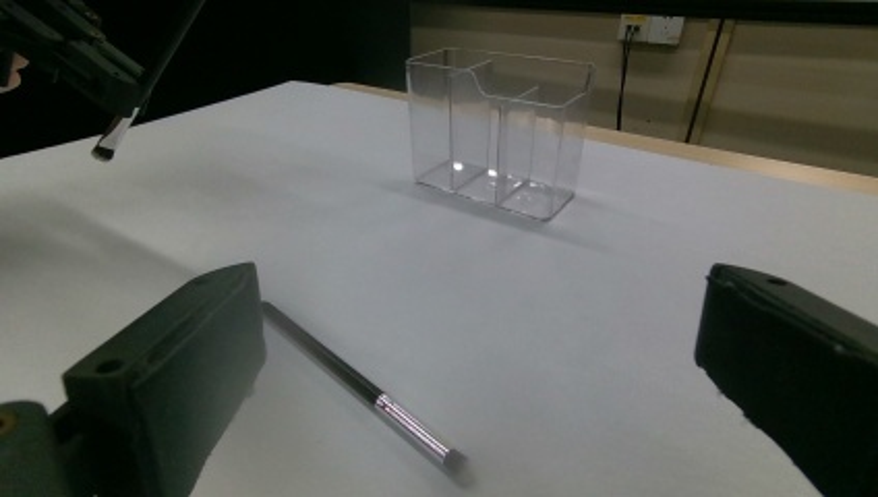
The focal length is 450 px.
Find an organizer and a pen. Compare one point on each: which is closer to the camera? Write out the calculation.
Organizer: at (498, 104), depth ≈ 30.4 cm
Pen: at (411, 427), depth ≈ 19.0 cm
Depths: 19.0 < 30.4
Closer: pen
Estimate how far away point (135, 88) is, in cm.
24.8
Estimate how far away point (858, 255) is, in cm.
28.4
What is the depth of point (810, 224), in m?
0.32
